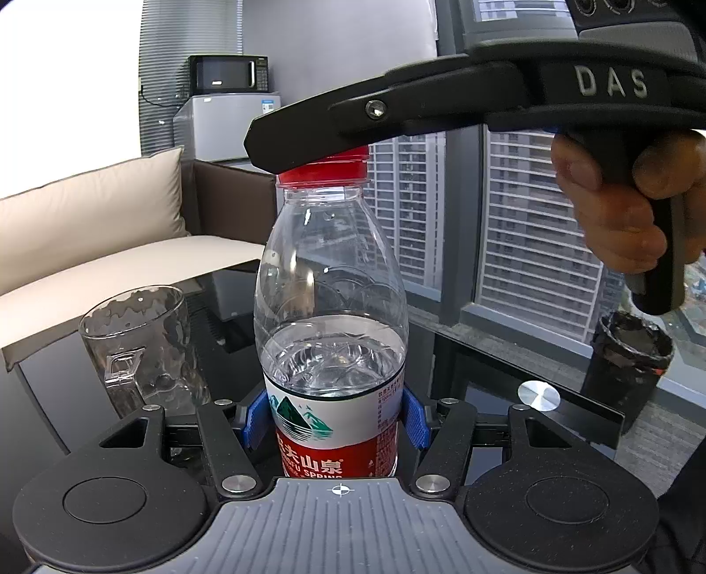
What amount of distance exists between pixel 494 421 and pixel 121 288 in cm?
77.9

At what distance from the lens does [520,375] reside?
0.255 meters

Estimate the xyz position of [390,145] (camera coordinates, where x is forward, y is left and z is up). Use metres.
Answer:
(1.219, -0.217, 0.664)

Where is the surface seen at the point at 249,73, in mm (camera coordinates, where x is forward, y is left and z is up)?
(1409, 482, 1269)

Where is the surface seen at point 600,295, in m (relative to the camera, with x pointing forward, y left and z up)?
(0.874, -0.919, 0.040)

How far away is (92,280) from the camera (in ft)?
2.247

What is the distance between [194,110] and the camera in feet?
4.053

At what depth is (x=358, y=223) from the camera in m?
0.099

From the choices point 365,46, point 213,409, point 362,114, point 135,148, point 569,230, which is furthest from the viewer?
point 135,148

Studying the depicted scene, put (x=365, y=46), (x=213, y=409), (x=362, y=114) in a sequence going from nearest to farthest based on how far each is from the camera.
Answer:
1. (x=362, y=114)
2. (x=213, y=409)
3. (x=365, y=46)

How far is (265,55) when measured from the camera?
1.503 meters

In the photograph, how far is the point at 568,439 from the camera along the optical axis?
6.5cm

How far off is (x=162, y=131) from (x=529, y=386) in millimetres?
2172

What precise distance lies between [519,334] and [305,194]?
1.264 m

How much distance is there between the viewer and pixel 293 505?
0.177 ft

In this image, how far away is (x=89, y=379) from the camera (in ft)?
0.915

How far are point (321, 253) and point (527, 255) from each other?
1213mm

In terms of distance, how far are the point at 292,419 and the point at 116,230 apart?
1261 millimetres

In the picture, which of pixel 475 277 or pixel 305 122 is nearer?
pixel 305 122

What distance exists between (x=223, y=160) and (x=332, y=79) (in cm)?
65.0

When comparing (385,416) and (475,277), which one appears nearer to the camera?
(385,416)

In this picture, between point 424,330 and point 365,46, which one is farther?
point 365,46

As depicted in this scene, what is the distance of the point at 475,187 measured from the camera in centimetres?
109.8
